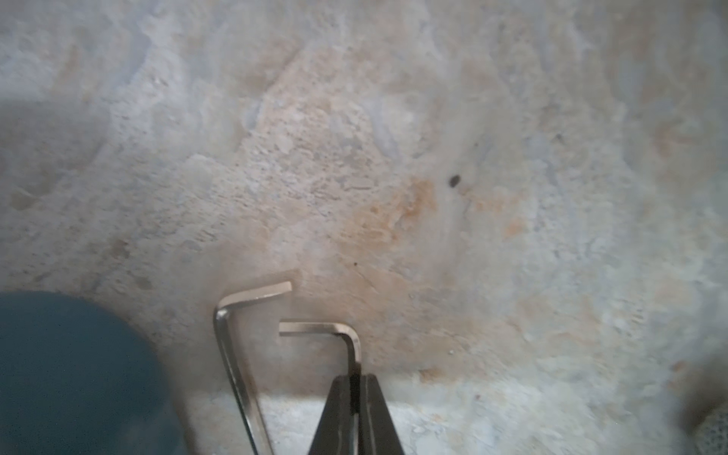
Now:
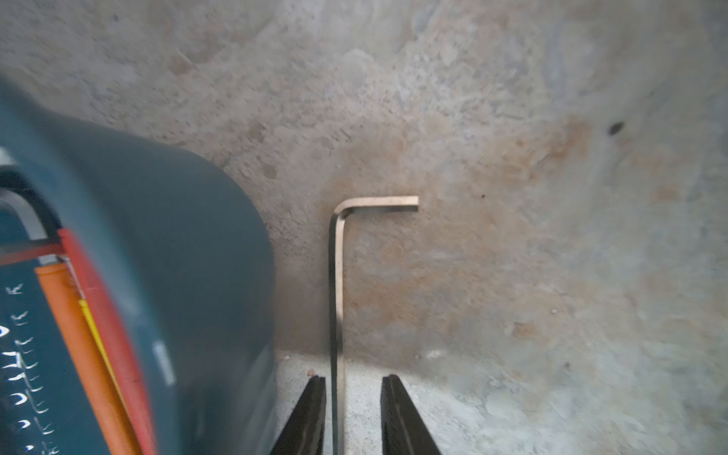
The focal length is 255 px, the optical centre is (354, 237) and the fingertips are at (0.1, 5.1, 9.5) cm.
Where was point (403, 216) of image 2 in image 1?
[286, 297]
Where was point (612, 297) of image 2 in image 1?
[498, 327]
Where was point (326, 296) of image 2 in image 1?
[231, 389]
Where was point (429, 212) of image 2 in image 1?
[310, 288]
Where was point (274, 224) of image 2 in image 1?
[163, 332]
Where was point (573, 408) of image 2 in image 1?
[496, 434]
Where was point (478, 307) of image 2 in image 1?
[382, 364]
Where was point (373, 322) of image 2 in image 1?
[288, 401]
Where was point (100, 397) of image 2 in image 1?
out of view
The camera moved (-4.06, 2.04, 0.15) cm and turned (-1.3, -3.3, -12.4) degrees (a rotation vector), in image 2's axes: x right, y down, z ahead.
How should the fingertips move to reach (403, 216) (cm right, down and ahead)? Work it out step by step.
Match in image 1: (286, 297)
Lens distortion: small
With the camera's turn undone = (286, 297) rotated by (1.3, 3.3, 12.4) degrees = (291, 276)
Parallax in x = 291 - 403 = -112 px
Pixels from centre = 291 - 354 = -63 px
Depth = (focal length × move right - pixels from centre × move ahead) / parallax = (255 × (-4.06) - (-63) × 0.15) / (-112) = (-1035.3 - (-9.45)) / (-112) = -1025.85 / (-112) = 9.2 cm
Right of the camera = (x - centre x) × depth / focal length = (403 - 354) × 9.2 / 255 = 1.8 cm
Down from the camera = (y - centre y) × depth / focal length = (216 - 237) × 9.2 / 255 = -0.8 cm
From the fingertips = (right, down, depth) - fingertips = (1.8, -0.8, 9.2) - (0.1, 5.1, 9.5) = (1.7, -5.9, -0.3) cm
Between the fingers? no
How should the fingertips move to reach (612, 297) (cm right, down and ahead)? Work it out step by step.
Match in image 1: (498, 327)
Lens distortion: small
With the camera's turn undone = (498, 327) rotated by (1.3, 3.3, 12.4) degrees = (493, 354)
Parallax in x = 493 - 612 = -119 px
Pixels from centre = 493 - 354 = 139 px
Depth = (focal length × move right - pixels from centre × move ahead) / parallax = (255 × (-4.06) - 139 × 0.15) / (-119) = (-1035.3 - 20.85) / (-119) = -1056.15 / (-119) = 8.9 cm
Right of the camera = (x - centre x) × depth / focal length = (612 - 354) × 8.9 / 255 = 9.0 cm
Down from the camera = (y - centre y) × depth / focal length = (297 - 237) × 8.9 / 255 = 2.1 cm
From the fingertips = (right, down, depth) - fingertips = (9.0, 2.1, 8.9) - (0.1, 5.1, 9.5) = (8.9, -3.0, -0.6) cm
Between the fingers? no
